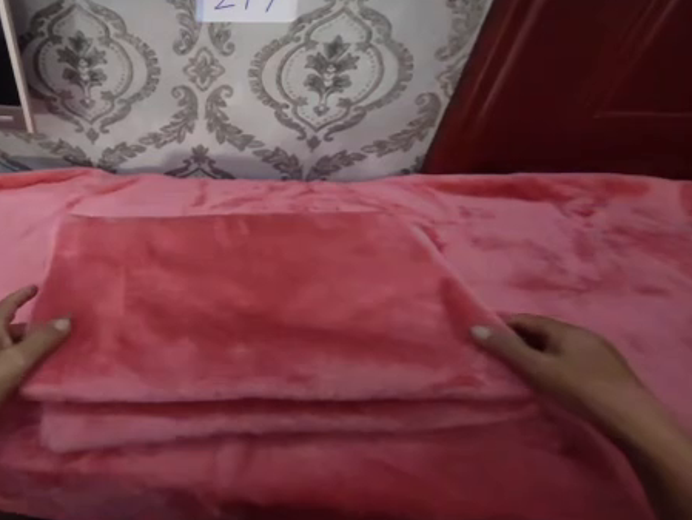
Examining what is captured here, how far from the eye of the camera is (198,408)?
1.245 feet

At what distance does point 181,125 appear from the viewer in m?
0.700

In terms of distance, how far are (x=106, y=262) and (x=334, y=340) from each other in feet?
0.732

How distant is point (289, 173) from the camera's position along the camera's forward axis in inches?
32.17

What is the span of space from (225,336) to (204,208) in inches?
12.86

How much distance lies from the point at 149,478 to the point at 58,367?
0.123m

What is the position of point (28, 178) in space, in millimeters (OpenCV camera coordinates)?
(-469, -154, 636)

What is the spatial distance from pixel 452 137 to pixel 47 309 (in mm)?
650

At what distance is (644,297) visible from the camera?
0.693 metres

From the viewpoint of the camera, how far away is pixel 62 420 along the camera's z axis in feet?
1.147

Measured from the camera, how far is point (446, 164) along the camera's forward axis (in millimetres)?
838

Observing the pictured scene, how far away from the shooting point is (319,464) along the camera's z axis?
41.0cm

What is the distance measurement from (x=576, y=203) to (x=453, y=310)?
453 mm

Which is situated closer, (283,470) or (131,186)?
(283,470)

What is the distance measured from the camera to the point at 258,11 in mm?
585

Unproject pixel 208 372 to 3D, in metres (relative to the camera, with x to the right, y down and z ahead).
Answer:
(-0.102, 0.110, 0.373)

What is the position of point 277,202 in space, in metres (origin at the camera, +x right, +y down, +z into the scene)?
(-0.097, -0.107, 0.718)

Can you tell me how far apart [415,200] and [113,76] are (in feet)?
1.642

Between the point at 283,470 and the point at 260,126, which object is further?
the point at 260,126

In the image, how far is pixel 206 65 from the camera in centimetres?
63.3
